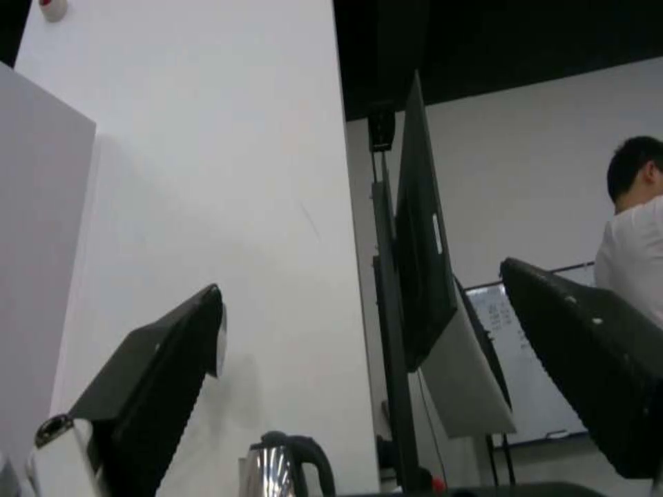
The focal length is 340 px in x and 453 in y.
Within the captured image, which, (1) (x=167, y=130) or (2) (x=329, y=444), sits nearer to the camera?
(2) (x=329, y=444)

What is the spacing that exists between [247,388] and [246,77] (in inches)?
28.75

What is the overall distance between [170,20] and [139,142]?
1.223ft

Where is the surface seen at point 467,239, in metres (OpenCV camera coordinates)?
(1.196, -0.077, 2.994)

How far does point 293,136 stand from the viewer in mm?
1027

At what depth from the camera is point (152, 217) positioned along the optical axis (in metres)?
1.014

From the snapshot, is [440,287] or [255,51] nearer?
[440,287]

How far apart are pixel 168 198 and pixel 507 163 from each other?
3029mm

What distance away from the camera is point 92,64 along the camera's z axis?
1.173 m

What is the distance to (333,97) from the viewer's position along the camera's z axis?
40.99 inches

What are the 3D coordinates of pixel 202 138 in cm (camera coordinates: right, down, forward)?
(-41.2, -26.8, 105.9)

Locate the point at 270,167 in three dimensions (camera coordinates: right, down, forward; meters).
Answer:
(-0.188, -0.190, 1.012)

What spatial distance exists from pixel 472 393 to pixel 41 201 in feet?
6.199

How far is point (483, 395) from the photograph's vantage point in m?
1.713

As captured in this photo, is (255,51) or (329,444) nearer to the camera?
(329,444)

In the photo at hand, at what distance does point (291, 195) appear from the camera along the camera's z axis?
98.5cm

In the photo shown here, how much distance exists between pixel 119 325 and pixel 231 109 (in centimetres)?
58.9

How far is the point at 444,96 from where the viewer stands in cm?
330.0

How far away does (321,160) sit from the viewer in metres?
0.998

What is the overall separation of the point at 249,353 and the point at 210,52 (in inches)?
30.53

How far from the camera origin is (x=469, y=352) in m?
1.699
